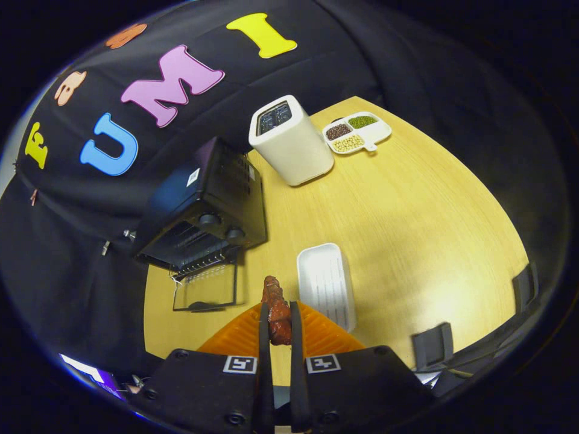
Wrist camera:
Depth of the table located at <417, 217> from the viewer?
28.0 centimeters.
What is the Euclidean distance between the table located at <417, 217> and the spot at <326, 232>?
16.9 centimeters.
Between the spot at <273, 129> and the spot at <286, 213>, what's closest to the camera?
The spot at <273, 129>.
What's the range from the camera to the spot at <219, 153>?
38.7 centimeters.
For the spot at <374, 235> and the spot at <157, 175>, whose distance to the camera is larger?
The spot at <157, 175>.
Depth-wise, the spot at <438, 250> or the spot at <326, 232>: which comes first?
The spot at <438, 250>.
